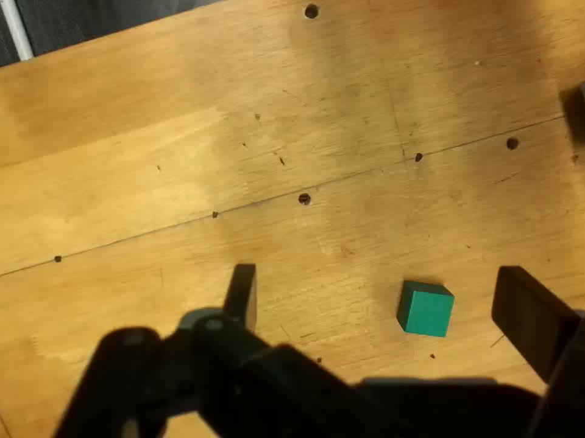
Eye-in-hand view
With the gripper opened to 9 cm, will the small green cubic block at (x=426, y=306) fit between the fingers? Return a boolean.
True
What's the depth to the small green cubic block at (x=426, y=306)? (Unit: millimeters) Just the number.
332
